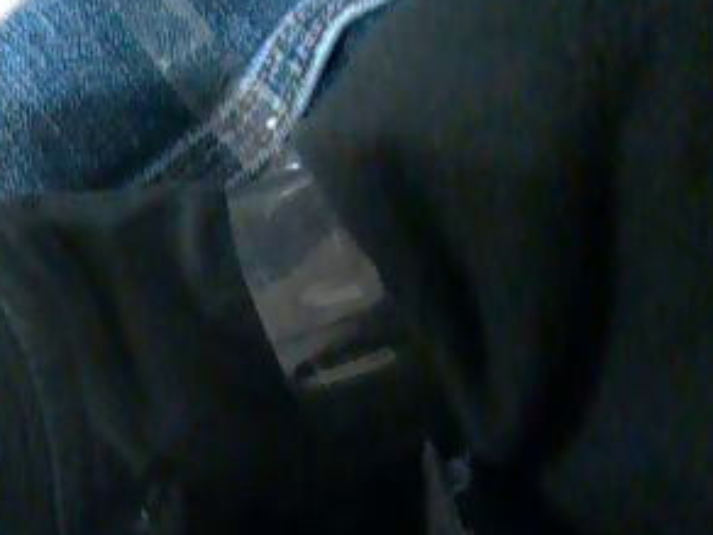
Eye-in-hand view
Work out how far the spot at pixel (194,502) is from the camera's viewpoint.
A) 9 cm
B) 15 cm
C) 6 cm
A) 9 cm
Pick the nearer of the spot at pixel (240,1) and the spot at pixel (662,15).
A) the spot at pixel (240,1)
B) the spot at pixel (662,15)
B) the spot at pixel (662,15)
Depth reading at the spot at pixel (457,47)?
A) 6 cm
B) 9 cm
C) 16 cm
B) 9 cm
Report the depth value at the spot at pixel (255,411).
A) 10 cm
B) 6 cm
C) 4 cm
A) 10 cm
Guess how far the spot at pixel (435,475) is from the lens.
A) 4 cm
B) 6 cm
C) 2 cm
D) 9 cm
D) 9 cm
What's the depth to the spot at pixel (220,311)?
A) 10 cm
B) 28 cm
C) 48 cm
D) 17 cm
A) 10 cm
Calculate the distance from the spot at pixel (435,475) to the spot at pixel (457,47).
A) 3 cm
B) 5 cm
B) 5 cm
